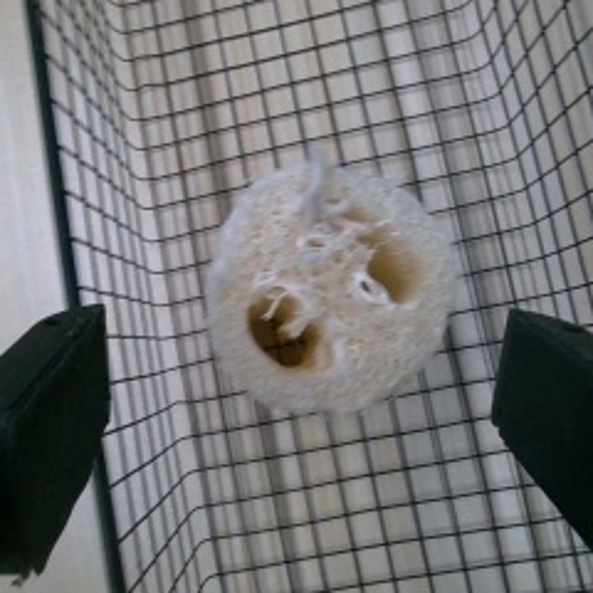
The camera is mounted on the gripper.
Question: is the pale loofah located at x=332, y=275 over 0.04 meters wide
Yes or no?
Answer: Yes.

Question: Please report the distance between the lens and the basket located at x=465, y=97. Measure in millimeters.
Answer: Around 210 millimeters.

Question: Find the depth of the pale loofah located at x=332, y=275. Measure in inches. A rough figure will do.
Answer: Around 5 inches.

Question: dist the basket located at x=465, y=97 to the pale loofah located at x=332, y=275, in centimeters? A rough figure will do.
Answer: Around 13 centimeters.

